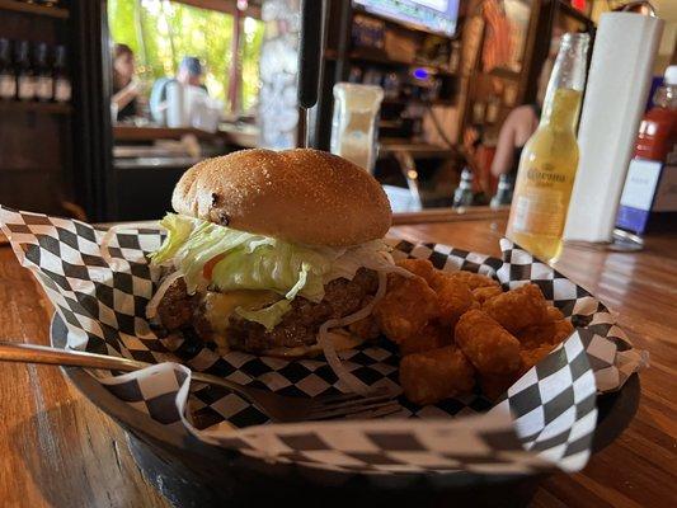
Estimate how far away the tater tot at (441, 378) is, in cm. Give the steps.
Edge pixels: (400, 384), (473, 369)
Real size ≈ 3.2 cm
Size in pixels = sqrt((473 - 400)^2 + (384 - 369)^2) = 75 px
Focal length ≈ 510 px
Distance = focal length * real size / size in pixels = 510 * 3.2 / 75 = 21.8 cm
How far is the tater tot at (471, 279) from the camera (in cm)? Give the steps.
Edge pixels: (436, 273), (498, 286)
Real size ≈ 3.5 cm
Size in pixels = sqrt((498 - 436)^2 + (286 - 273)^2) = 63 px
Distance = focal length * real size / size in pixels = 510 * 3.5 / 63 = 28.3 cm
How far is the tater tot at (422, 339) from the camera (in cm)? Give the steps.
Edge pixels: (399, 346), (450, 332)
Real size ≈ 2.5 cm
Size in pixels = sqrt((450 - 399)^2 + (346 - 332)^2) = 53 px
Distance = focal length * real size / size in pixels = 510 * 2.5 / 53 = 24.1 cm
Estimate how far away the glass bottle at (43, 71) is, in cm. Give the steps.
Edge pixels: (42, 42), (45, 101)
Real size ≈ 10.6 cm
Size in pixels = sqrt((45 - 42)^2 + (101 - 42)^2) = 59 px
Distance = focal length * real size / size in pixels = 510 * 10.6 / 59 = 91.6 cm
